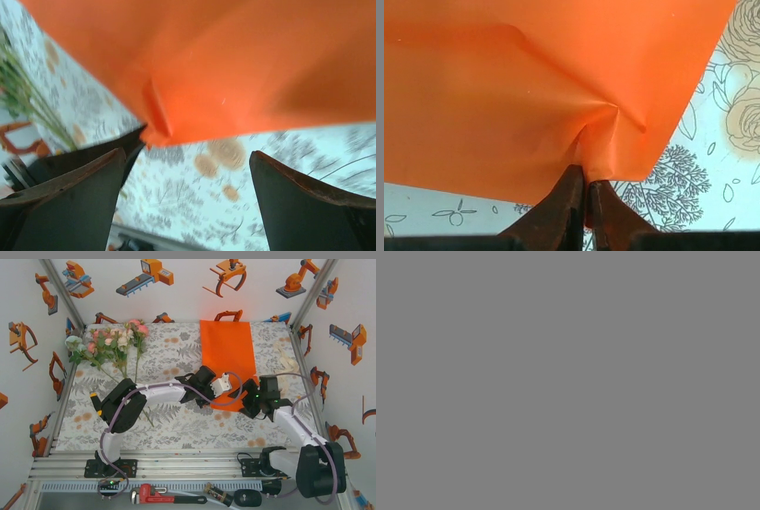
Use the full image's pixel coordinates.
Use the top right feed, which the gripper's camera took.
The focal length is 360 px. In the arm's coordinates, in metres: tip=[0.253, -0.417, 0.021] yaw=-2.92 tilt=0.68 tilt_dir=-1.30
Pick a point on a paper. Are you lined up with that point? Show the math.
Paper: at (495, 36)
Going straight down, the gripper lands at: (586, 175)
Offset right in the picture ~ -0.037 m
Offset up in the picture ~ 0.057 m
Picture right, in the arm's axes = (cos(yaw), sin(yaw)) = (cos(-2.92), sin(-2.92)) = (-0.976, -0.220)
Picture up, in the arm's axes = (-sin(yaw), cos(yaw)) = (0.220, -0.976)
Move = offset right * picture right + offset up * picture up = -0.037 * (-0.976, -0.220) + 0.057 * (0.220, -0.976) = (0.049, -0.047) m
Target = tip + move = (0.253, -0.417) + (0.049, -0.047) = (0.302, -0.464) m
Length of the move = sqrt(0.049**2 + (-0.047)**2) = 0.068 m
Lined up (within 0.02 m)? 0.068 >= 0.02, so no
